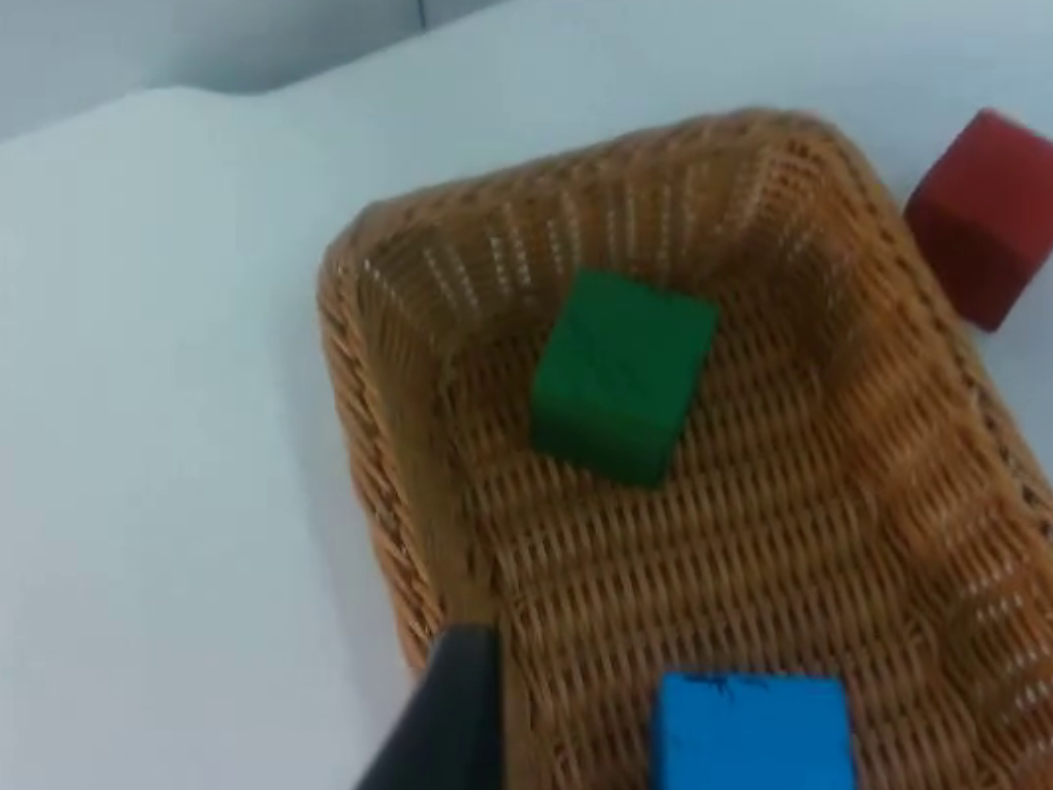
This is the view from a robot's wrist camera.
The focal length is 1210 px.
Query: If you walked around to the far side and faced the camera, would the blue cube @ (749, 747) be on your right or left relative to the red cube @ (992, 210)?
Result: right
Query: If a printer prints this photo starting from its top edge, which of the green cube @ (626, 349) or the blue cube @ (749, 747) gets printed first?
Result: the green cube
Query: If the red cube @ (992, 210) tows the blue cube @ (749, 747) behind it, which way is the pair heading in the image, right or left?
Result: right
Query: Which of the red cube @ (992, 210) or the blue cube @ (749, 747) sits with a smaller gap to the image's lower border?
Result: the blue cube
